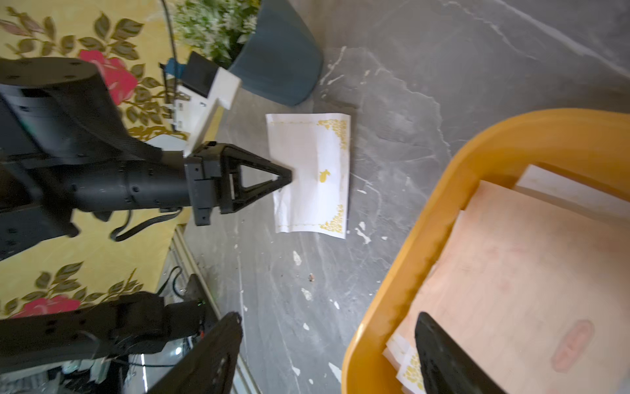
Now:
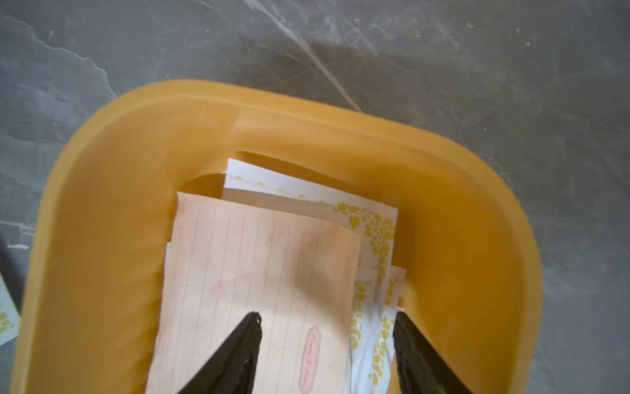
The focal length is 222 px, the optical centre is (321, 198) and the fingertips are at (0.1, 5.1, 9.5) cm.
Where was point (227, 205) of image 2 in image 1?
[521, 197]
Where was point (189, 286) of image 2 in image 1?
[471, 242]
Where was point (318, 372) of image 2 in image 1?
[582, 361]
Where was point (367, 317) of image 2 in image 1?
out of view
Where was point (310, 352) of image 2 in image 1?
[575, 340]
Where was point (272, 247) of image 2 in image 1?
[554, 238]
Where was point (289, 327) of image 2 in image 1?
[553, 308]
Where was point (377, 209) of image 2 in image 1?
out of view
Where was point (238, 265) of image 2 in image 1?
[515, 242]
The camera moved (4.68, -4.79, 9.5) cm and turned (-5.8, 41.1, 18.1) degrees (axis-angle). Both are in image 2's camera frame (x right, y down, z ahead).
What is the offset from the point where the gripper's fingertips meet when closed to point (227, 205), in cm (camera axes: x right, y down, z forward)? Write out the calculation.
Same point in image 1: (521, 197)
Lens distortion: small
Without the rotation = (521, 197) rotated by (5.8, -41.1, -18.1) degrees = (317, 152)
Disparity in x = 317 - 227 = 90 px
Pixels from centre = 317 - 321 = -4 px
Depth = (focal length * move right - pixels from centre * move ahead) / disparity = (222 * 4.68 - (-4) * 9.5) / 90 = (1038.96 - (-38)) / 90 = 1076.96 / 90 = 12.0 cm
Right of the camera = (x - centre x) * depth / focal length = (227 - 321) * 12.0 / 222 = -5.1 cm
Down from the camera = (y - centre y) * depth / focal length = (205 - 198) * 12.0 / 222 = 0.4 cm
Offset = (right, down, depth) - fingertips = (-5.1, 0.4, 12.0) - (0.1, 5.1, 9.5) = (-5.2, -4.7, 2.5) cm
Is that point where the fingertips would close? no
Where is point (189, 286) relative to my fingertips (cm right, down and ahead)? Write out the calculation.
Same point in image 1: (471, 242)
Lens distortion: small
Without the rotation = (471, 242) rotated by (5.8, -41.1, -18.1) degrees = (297, 196)
Disparity in x = 297 - 189 = 108 px
Pixels from centre = 297 - 321 = -24 px
Depth = (focal length * move right - pixels from centre * move ahead) / disparity = (222 * 4.68 - (-24) * 9.5) / 108 = (1038.96 - (-228)) / 108 = 1266.96 / 108 = 11.7 cm
Right of the camera ≈ -7.0 cm
Down from the camera ≈ 4.4 cm
Offset = (right, down, depth) - fingertips = (-7.0, 4.4, 11.7) - (0.1, 5.1, 9.5) = (-7.1, -0.7, 2.2) cm
Is that point where the fingertips would close? no
